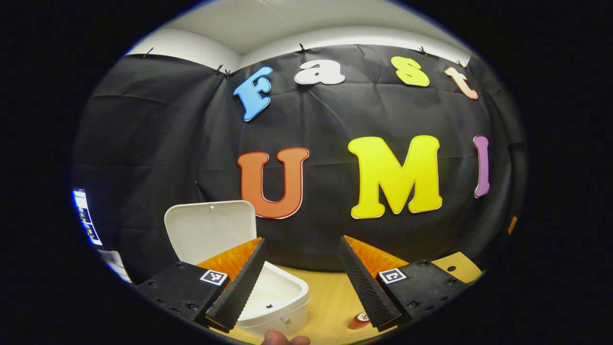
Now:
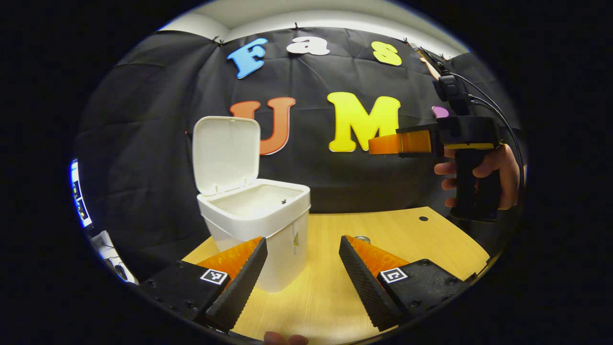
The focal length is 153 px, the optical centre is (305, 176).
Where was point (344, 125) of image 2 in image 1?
[371, 185]
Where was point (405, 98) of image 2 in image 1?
[443, 131]
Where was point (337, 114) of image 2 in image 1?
[361, 169]
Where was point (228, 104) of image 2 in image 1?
[236, 155]
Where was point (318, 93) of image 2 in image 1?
[336, 140]
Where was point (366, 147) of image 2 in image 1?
[397, 210]
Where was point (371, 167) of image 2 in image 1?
[404, 233]
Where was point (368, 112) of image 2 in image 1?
[400, 162]
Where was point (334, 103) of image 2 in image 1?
[357, 154]
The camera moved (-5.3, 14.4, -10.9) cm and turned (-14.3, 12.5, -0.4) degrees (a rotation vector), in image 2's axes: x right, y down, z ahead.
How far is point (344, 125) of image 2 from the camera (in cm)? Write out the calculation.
In image 1: (371, 185)
Lens distortion: too large to triangulate
Depth ≈ 57.4 cm
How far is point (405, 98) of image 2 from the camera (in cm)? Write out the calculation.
In image 1: (443, 131)
Lens distortion: too large to triangulate
Depth ≈ 51.2 cm
